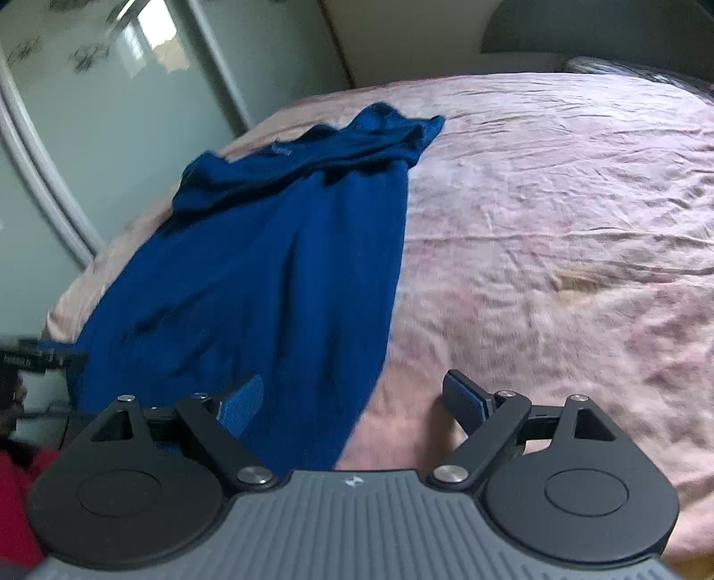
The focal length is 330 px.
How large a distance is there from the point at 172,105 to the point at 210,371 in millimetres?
1102

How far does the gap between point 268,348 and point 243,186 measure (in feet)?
0.929

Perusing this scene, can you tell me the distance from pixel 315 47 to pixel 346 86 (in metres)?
0.315

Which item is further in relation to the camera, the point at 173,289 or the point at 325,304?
the point at 173,289

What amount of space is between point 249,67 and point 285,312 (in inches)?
51.72

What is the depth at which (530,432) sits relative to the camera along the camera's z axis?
0.277 feet

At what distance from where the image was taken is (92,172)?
705 mm

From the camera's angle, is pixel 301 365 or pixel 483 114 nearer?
pixel 301 365

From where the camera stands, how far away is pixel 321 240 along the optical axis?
267 mm

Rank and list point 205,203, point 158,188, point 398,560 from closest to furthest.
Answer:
point 398,560, point 205,203, point 158,188

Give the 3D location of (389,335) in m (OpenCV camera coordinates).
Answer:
(0.020, 0.021, 0.187)

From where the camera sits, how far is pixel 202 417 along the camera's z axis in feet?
0.251

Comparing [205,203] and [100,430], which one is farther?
[205,203]

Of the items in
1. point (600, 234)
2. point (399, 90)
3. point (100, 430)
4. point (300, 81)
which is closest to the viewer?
point (100, 430)

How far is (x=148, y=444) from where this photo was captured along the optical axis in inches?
2.31

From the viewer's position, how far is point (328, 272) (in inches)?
9.20

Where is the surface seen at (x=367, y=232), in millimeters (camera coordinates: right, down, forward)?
(10, -52, 258)

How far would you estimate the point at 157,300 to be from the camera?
0.293 meters

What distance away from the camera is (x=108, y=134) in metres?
0.713

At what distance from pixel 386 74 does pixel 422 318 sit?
69.28 inches

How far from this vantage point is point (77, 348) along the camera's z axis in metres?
0.286

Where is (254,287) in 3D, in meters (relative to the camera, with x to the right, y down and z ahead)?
(-0.076, -0.008, 0.246)

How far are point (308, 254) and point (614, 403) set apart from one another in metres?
0.223
